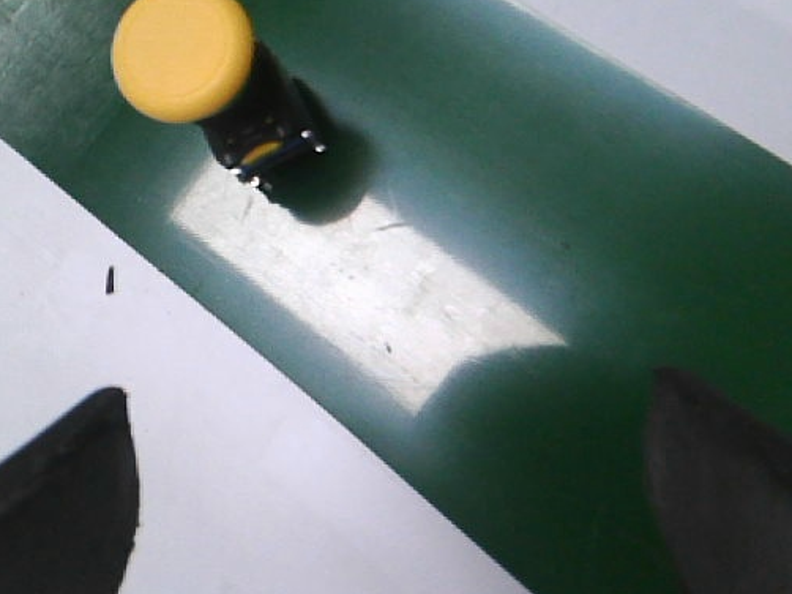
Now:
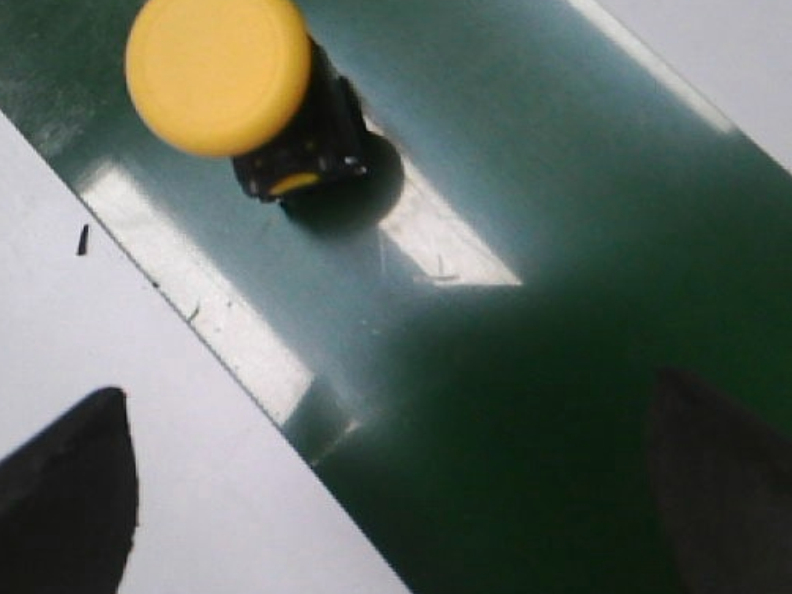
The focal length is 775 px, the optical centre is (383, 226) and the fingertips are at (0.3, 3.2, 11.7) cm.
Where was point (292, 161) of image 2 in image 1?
[256, 134]
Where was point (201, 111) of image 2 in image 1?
[171, 87]
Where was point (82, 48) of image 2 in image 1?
[79, 91]
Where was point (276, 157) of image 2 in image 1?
[244, 133]
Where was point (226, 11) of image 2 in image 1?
[186, 11]
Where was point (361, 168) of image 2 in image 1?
[320, 145]
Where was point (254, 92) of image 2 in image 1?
[210, 68]
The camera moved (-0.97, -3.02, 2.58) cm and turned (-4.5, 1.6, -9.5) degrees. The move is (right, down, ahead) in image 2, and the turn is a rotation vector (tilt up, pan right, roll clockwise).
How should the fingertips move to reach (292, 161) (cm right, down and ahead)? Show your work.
Match in image 1: (256, 134)
Lens distortion: small
With the camera's turn undone = (256, 134) rotated by (4.5, -1.6, 9.5) degrees = (254, 49)
Parallax in y = 49 - 161 = -112 px
Pixels from centre = 49 - 226 = -177 px
Depth = (focal length · move down - pixels from centre · move ahead) / parallax = (775 · (-3.02) - (-177) · 2.58) / (-112) = (-2340.5 - (-456.66)) / (-112) = -1883.84 / (-112) = 16.8 cm
Right of the camera = (x - centre x) · depth / focal length = (292 - 383) · 16.8 / 775 = -2.0 cm
Down from the camera = (y - centre y) · depth / focal length = (161 - 226) · 16.8 / 775 = -1.4 cm
From the fingertips = (right, down, depth) - fingertips = (-2.0, -1.4, 16.8) - (0.3, 3.2, 11.7) = (-2.3, -4.6, 5.1) cm
Between the fingers? no
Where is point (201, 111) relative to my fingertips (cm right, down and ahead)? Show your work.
Match in image 1: (171, 87)
Lens distortion: small
With the camera's turn undone = (171, 87) rotated by (4.5, -1.6, 9.5) degrees = (175, -14)
Parallax in y = -14 - 111 = -125 px
Pixels from centre = -14 - 226 = -240 px
Depth = (focal length · move down - pixels from centre · move ahead) / parallax = (775 · (-3.02) - (-240) · 2.58) / (-125) = (-2340.5 - (-619.2)) / (-125) = -1721.3 / (-125) = 13.8 cm
Right of the camera = (x - centre x) · depth / focal length = (201 - 383) · 13.8 / 775 = -3.2 cm
Down from the camera = (y - centre y) · depth / focal length = (111 - 226) · 13.8 / 775 = -2.0 cm
From the fingertips = (right, down, depth) - fingertips = (-3.2, -2.0, 13.8) - (0.3, 3.2, 11.7) = (-3.5, -5.2, 2.1) cm
Between the fingers? no
